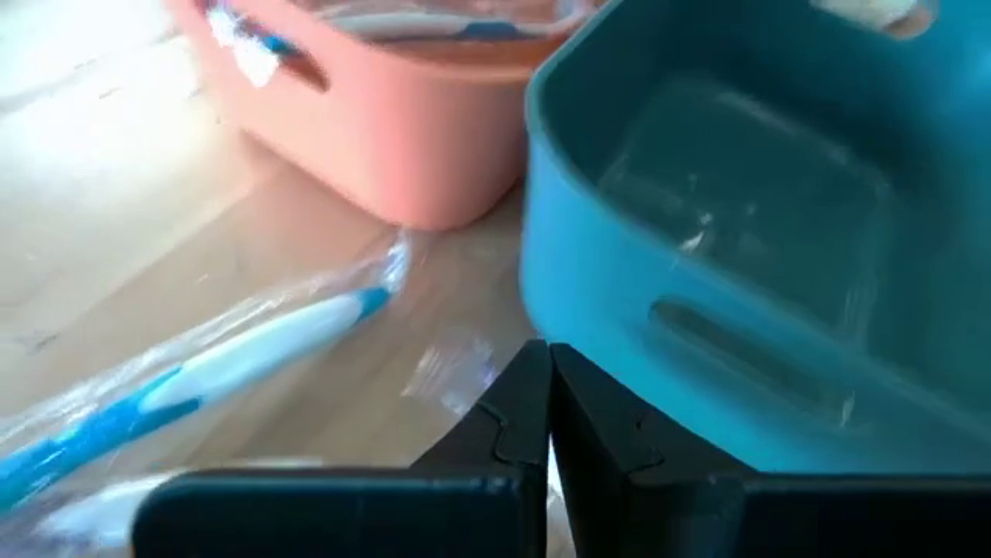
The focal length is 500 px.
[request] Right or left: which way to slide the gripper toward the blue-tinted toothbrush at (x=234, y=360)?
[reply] left
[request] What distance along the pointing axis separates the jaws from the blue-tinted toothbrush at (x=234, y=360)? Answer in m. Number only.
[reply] 0.026
